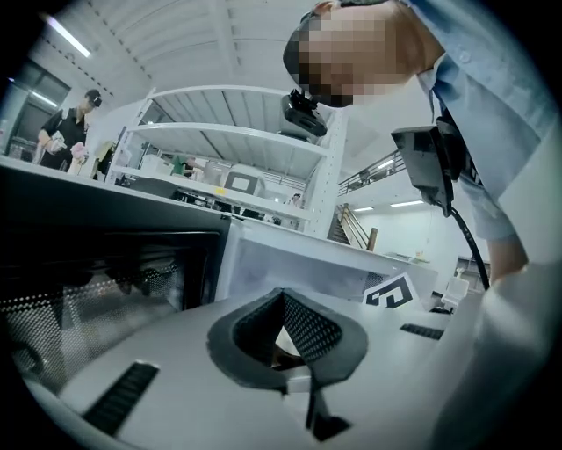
The real-world distance between the surface at (374, 233) and the surface at (403, 253) is approximately 1.157 m.
The surface at (275, 127) lies at roughly 1.162 m from the camera.
The photo places the surface at (374, 233) at a depth of 3.145 m.
The direct distance between the surface at (209, 139) and the surface at (163, 262) works out to 1.188 m.
The range from the camera to the surface at (163, 262) is 0.093 m.
The camera's distance to the surface at (209, 139) is greater than its distance to the surface at (222, 192) by 0.190 m.
From the look of it, the surface at (403, 253) is 2.951 m from the camera.
